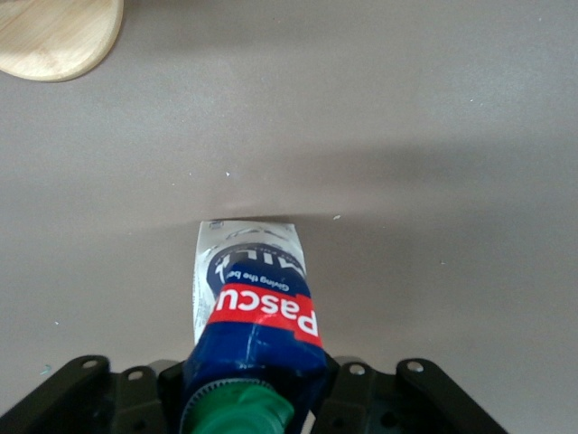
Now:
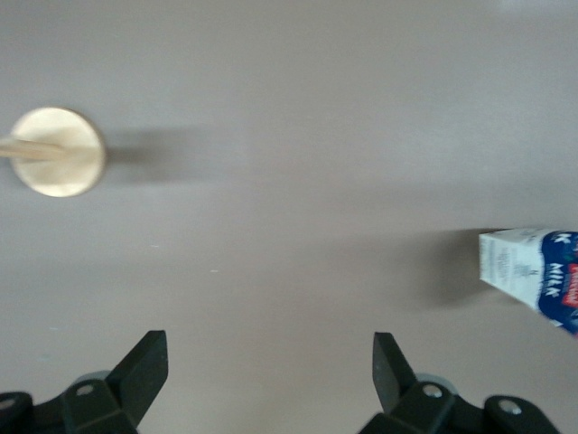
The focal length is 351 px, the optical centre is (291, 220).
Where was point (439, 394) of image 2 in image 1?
on the gripper
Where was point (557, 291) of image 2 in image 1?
out of view
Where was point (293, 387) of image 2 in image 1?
hidden
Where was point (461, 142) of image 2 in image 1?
out of view
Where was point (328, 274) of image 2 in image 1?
[539, 219]
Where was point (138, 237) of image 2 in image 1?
[198, 158]
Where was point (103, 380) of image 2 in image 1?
on the gripper
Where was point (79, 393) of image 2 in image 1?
on the gripper
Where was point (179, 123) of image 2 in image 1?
out of view
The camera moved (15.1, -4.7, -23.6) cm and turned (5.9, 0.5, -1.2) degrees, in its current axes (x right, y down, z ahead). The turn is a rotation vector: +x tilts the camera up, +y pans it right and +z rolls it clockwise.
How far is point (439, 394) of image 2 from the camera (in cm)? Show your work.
Same point in image 1: it moves with the camera, so can't triangulate
Depth by eye ≈ 10.2 cm
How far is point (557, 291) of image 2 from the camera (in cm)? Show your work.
Same point in image 1: out of view, so can't triangulate
Depth by eye ≈ 39.6 cm
